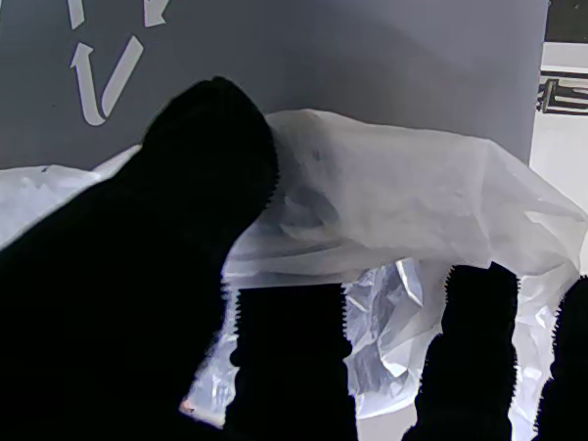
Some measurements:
closer: point (358, 193) or point (419, 286): point (358, 193)
closest between point (180, 192) and point (420, 239): point (180, 192)
point (393, 151) camera range: 10.7 cm
point (438, 179) depth from viewpoint: 11.0 cm
point (424, 154) depth from viewpoint: 10.9 cm
Euclidean distance point (393, 151) to point (420, 239): 1.9 cm
